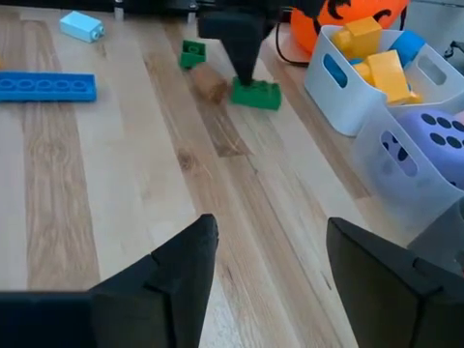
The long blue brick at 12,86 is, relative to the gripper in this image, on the left.
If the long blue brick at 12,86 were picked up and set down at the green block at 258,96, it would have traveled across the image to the right.
